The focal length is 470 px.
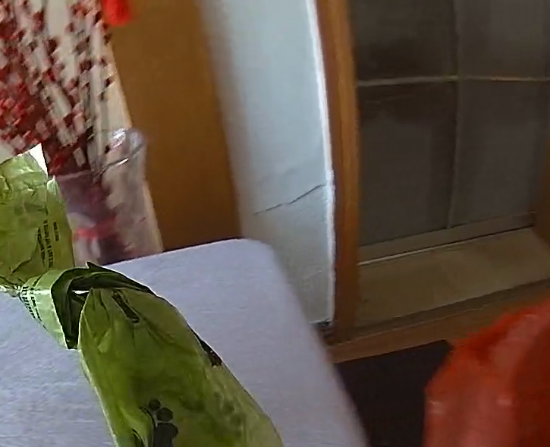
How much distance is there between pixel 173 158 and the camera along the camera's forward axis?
32.33 inches

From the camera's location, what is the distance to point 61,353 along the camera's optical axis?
26.2cm

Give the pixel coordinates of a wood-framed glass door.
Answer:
[454, 55]

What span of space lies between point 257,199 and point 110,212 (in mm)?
460

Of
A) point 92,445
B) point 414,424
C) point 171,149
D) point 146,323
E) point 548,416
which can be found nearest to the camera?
point 146,323

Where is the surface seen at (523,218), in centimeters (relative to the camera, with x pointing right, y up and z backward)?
(93.8, 6.5, -157.9)

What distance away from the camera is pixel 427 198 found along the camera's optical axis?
1421mm

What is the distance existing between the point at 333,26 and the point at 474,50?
0.666 meters

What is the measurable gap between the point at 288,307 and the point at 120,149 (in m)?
0.293

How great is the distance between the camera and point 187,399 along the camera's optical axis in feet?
0.381

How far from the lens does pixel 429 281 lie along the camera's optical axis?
4.486 ft

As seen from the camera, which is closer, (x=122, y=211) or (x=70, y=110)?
(x=70, y=110)

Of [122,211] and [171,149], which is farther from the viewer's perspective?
[171,149]

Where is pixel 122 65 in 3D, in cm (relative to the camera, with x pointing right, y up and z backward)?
(-23.4, 27.0, -72.1)

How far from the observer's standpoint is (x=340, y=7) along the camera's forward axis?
2.560 ft

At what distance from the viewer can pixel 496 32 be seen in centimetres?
121.0

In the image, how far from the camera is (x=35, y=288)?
0.399 feet

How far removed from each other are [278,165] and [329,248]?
0.238 metres

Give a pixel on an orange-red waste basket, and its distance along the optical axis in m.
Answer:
[491,376], 0.205 m
